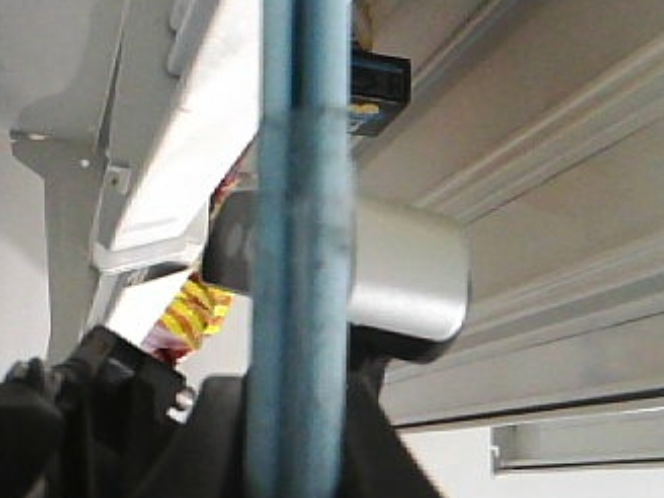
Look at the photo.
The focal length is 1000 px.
farther item, the surface at (x=632, y=250) vs the surface at (x=588, y=466)	The surface at (x=588, y=466).
depth of the surface at (x=496, y=300)	754 millimetres.
depth at the surface at (x=656, y=199)	588 millimetres.
depth at the surface at (x=167, y=112)	265 millimetres.
camera-nearest of the surface at (x=523, y=154) and the surface at (x=470, y=13)	The surface at (x=523, y=154).
est. distance the surface at (x=588, y=466) to the surface at (x=167, y=112)	968 millimetres.
